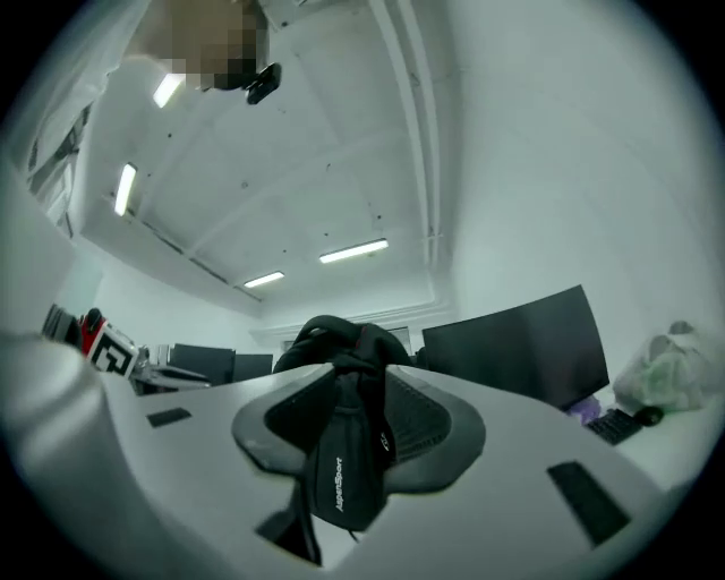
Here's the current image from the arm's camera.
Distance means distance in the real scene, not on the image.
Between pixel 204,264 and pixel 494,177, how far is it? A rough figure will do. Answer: 5.4 metres
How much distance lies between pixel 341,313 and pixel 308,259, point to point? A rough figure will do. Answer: 1.3 metres
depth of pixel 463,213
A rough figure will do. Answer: 1.7 metres
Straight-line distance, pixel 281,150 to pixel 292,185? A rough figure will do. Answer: 0.5 metres
